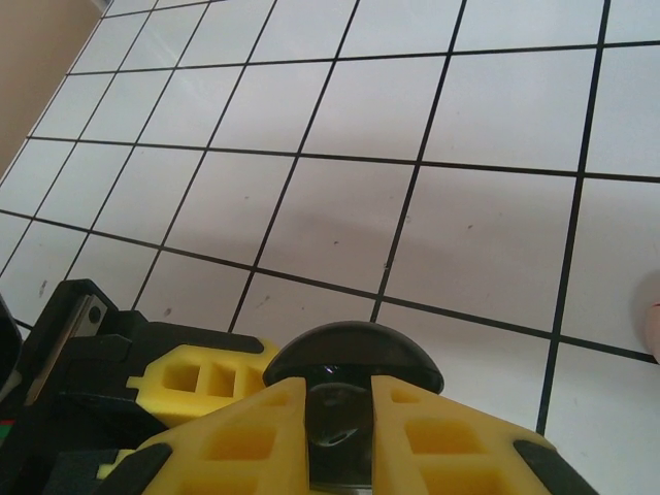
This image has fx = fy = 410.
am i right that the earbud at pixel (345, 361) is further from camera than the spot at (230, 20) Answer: no
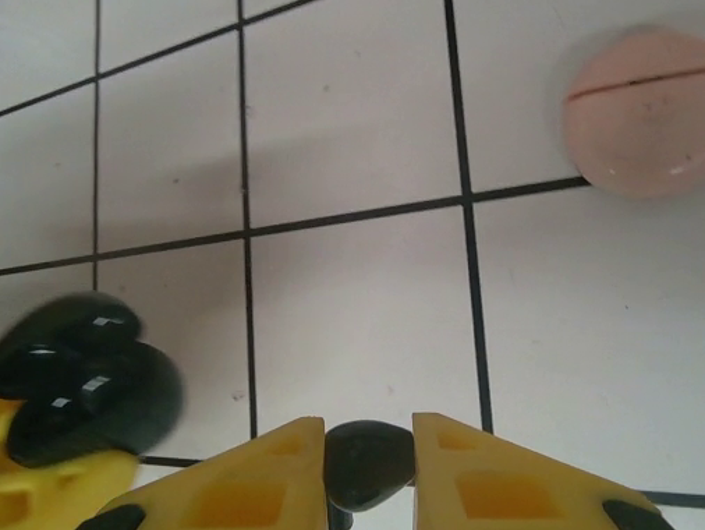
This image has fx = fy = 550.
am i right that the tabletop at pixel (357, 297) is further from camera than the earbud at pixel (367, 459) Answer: yes
